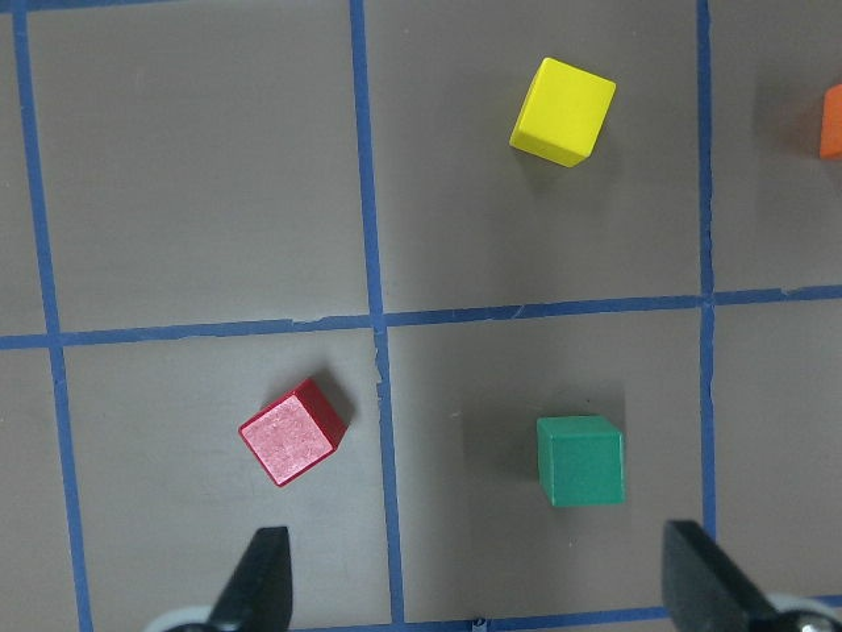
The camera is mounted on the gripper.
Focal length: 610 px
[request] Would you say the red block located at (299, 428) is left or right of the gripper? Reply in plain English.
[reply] The red block located at (299, 428) is positioned to the gripper's left.
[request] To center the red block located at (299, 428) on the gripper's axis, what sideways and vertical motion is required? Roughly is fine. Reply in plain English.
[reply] The in-plane displacement from the gripper axis to the red block located at (299, 428) amounts to 10 cm left and 4 cm down.
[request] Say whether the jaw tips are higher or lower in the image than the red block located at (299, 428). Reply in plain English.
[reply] In the image, the jaw tips appear lower than the red block located at (299, 428).
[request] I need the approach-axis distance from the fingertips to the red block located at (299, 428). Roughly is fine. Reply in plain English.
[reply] The red block located at (299, 428) lies ahead of the gripper tips, along the gripper axis, by 24 cm.
